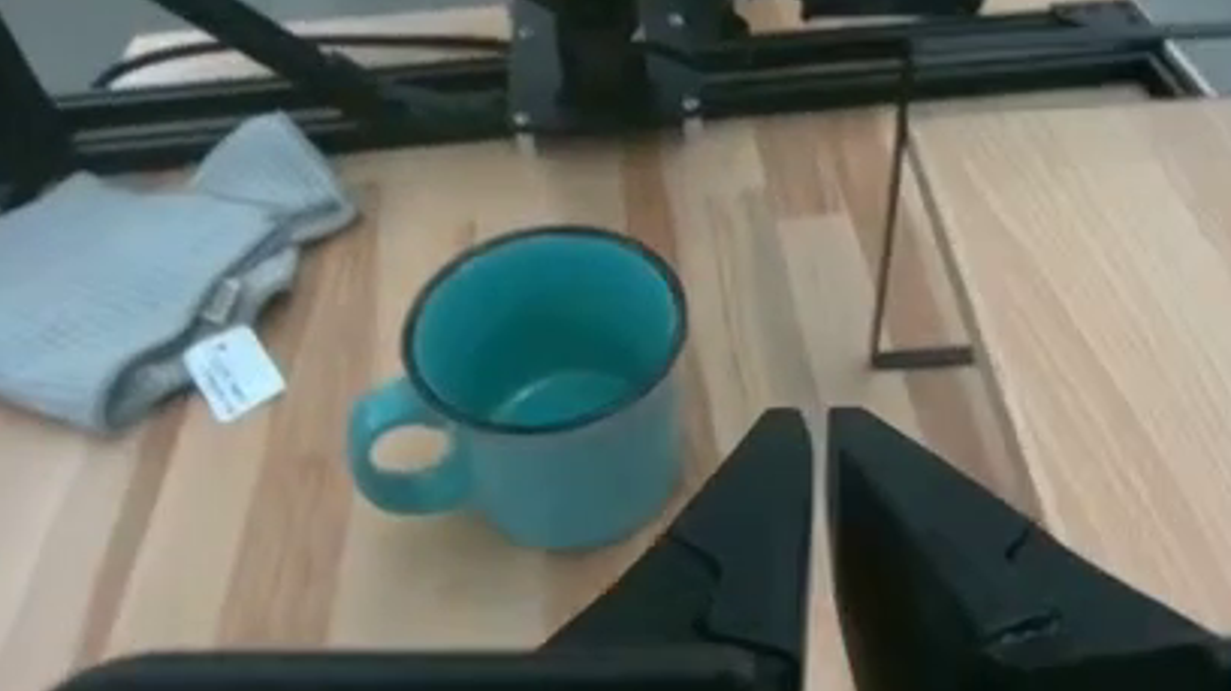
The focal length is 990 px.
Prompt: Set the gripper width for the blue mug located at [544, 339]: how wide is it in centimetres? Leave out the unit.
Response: 10.4

